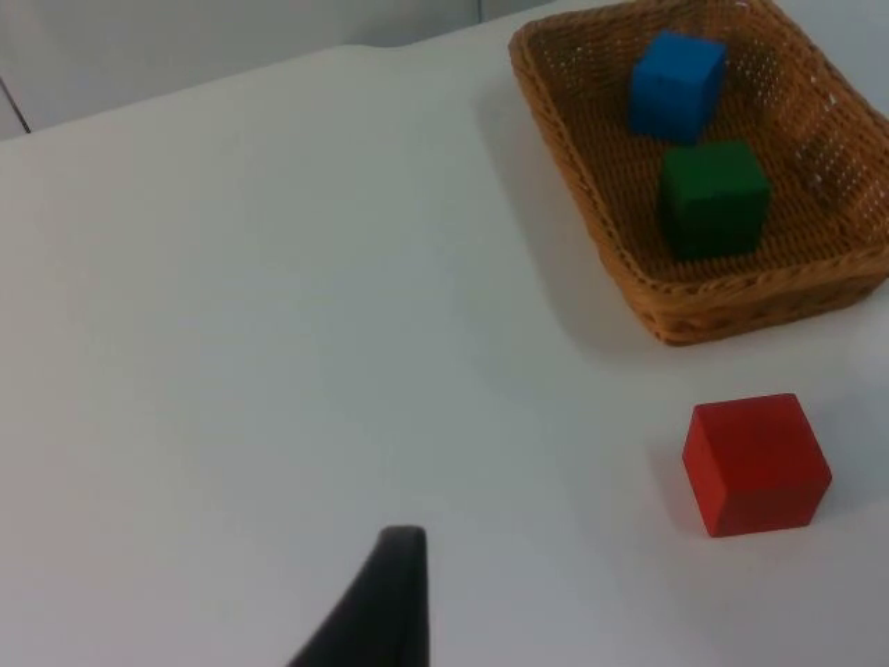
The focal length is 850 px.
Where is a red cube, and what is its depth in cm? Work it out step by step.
Location: (754, 463)
Edge pixels: (687, 474), (823, 456)
Size in pixels = √((823 − 687)² + (474 − 456)²) = 137 px
True size ≈ 6.6 cm
Distance = focal length × true size / size in pixels = 850 × 6.6 / 137 = 40.9 cm
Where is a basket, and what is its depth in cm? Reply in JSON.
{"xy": [749, 310], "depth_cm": 47.8}
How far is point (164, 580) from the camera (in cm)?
43.0
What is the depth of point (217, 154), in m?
0.653
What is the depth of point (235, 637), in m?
0.409
